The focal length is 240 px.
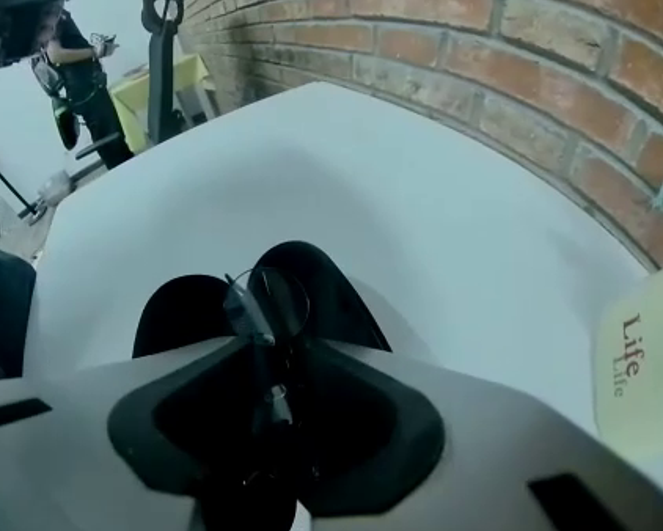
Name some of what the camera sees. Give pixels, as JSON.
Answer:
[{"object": "thin-framed glasses", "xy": [264, 302]}, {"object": "case", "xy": [184, 305]}]

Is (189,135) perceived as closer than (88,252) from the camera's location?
No

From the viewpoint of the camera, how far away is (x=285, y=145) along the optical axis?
0.292m

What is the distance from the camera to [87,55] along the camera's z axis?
0.636 m

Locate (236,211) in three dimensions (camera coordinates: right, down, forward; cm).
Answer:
(-9.8, -5.5, 22.8)

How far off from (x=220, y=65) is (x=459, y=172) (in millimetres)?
1261

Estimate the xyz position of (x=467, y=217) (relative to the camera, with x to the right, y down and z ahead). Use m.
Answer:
(0.131, -0.041, 0.218)

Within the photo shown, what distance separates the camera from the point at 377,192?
0.782 feet

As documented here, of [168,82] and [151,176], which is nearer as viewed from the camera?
[151,176]

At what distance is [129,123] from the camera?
91.3 centimetres

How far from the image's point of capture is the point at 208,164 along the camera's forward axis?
10.87 inches

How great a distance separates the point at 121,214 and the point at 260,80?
71.9 centimetres

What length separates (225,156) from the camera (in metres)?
0.285

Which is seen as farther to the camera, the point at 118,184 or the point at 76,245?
the point at 118,184

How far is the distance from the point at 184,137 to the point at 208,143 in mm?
75

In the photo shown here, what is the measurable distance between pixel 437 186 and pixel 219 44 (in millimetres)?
1184

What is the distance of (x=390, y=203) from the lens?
230 millimetres

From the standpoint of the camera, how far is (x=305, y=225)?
21.8 centimetres
